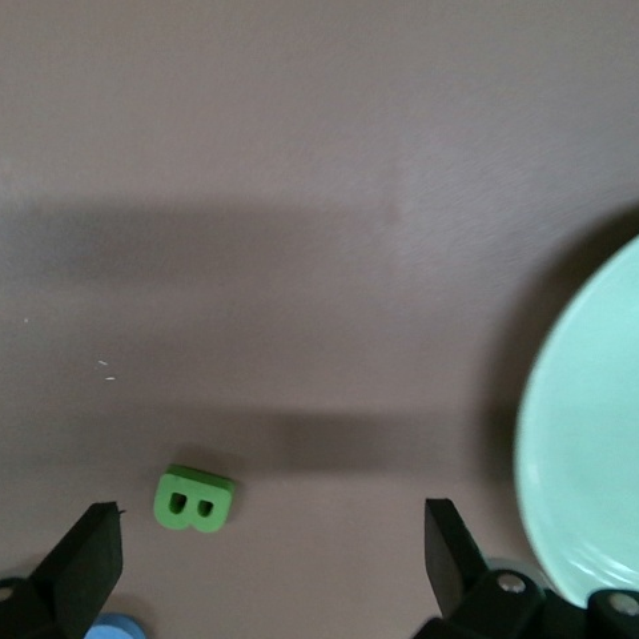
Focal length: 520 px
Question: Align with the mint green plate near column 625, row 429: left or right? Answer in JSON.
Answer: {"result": "right"}

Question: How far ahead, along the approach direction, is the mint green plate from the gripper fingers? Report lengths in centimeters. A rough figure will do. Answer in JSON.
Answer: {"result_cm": 5}

